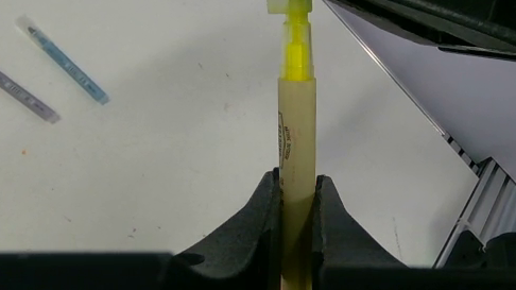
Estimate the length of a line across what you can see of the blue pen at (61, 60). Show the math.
True span: about 12.6 cm
Opposite edges: (18, 18), (105, 102)
Apparent span = sqrt((105 - 18)^2 + (102 - 18)^2) = 121 px
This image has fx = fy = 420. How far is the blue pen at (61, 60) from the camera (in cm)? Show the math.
Depth = focal length * true span / apparent span = 420 * 12.6 / 121 = 43.7 cm
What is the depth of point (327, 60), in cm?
65.3
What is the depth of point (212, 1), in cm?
58.5
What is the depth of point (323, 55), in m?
0.653
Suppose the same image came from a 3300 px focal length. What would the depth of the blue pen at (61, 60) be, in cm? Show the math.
Depth = focal length * true span / apparent span = 3300 * 12.6 / 121 = 343.6 cm
